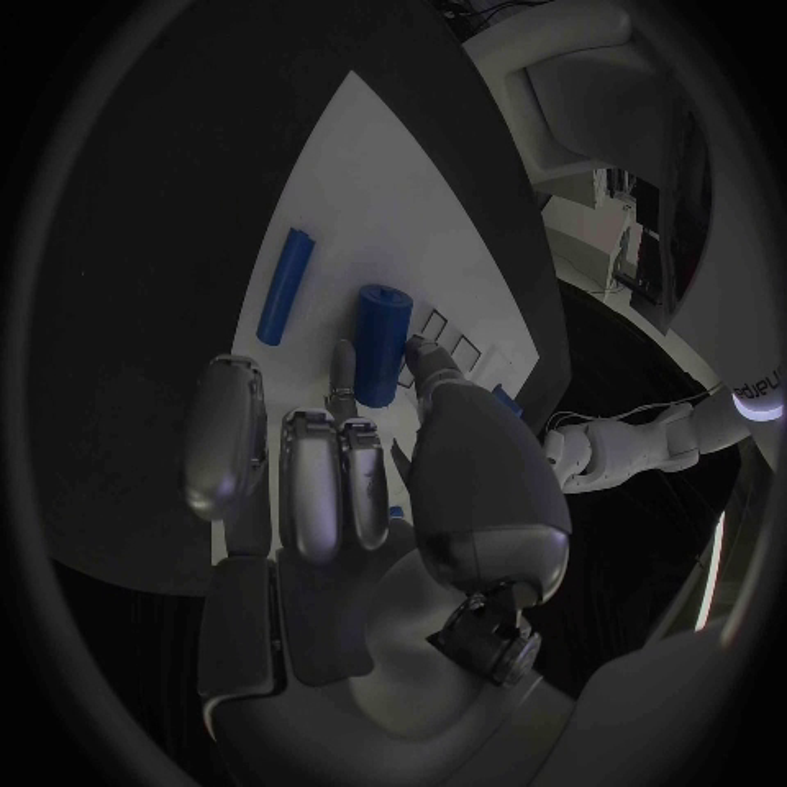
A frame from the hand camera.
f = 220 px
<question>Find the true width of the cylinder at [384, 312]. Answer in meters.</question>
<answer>0.028 meters.</answer>
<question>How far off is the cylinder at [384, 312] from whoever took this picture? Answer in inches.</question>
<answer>4.5 inches.</answer>
